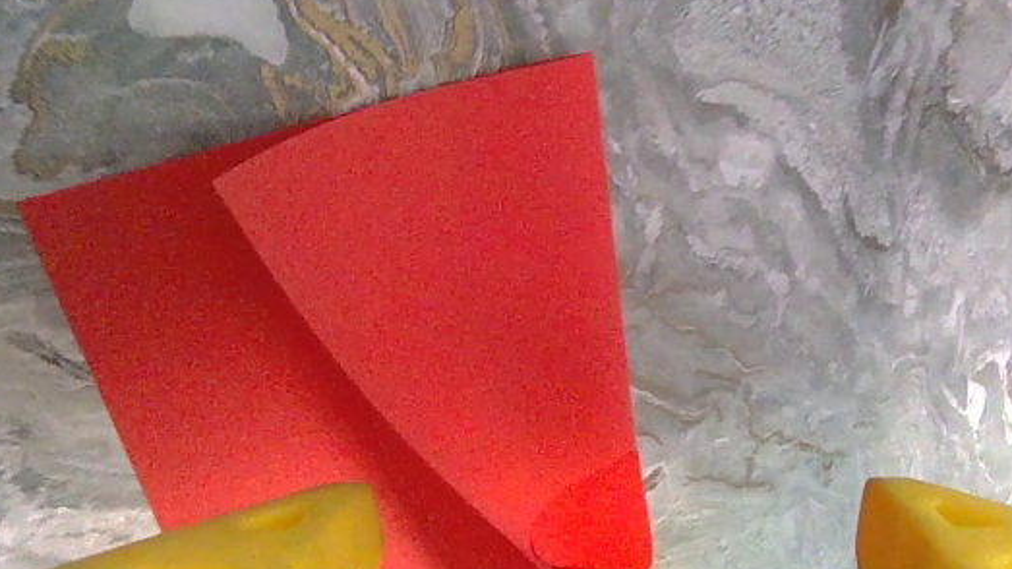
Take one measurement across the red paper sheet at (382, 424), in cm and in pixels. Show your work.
Physical span ≈ 10.0 cm
Endpoints: (146, 487), (623, 362)
Apparent span = √((623 - 146)² + (487 - 362)²) = 493 px
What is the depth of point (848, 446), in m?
0.279
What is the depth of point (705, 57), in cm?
18.3
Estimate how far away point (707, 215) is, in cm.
19.6
